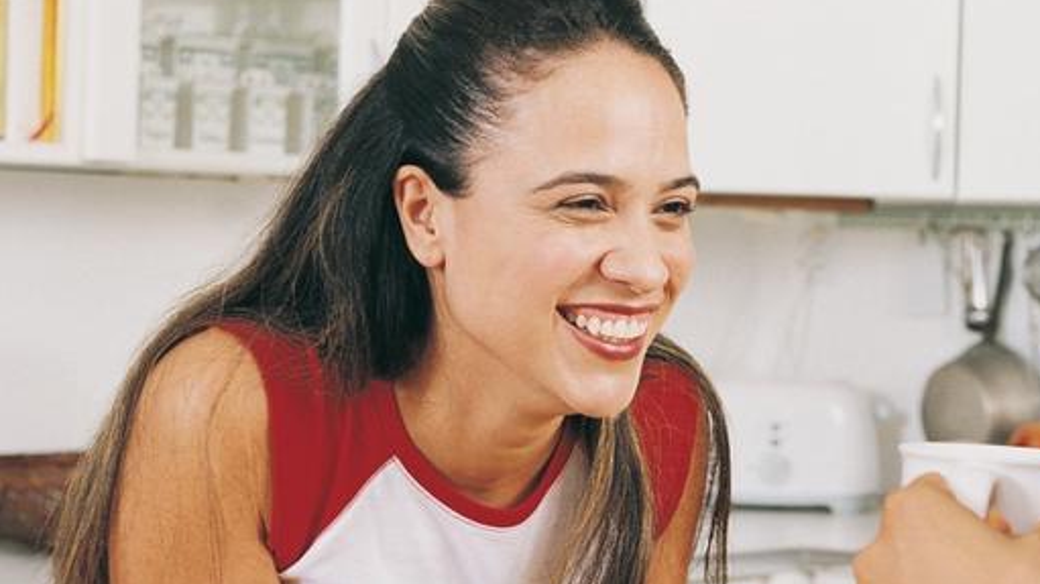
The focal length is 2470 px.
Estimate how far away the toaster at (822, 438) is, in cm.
427.3
